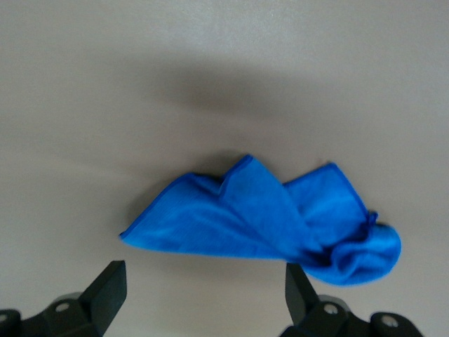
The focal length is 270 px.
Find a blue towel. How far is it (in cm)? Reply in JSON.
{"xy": [311, 221], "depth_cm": 31.8}
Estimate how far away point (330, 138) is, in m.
0.282
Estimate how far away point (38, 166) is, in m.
0.291
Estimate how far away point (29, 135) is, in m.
0.277
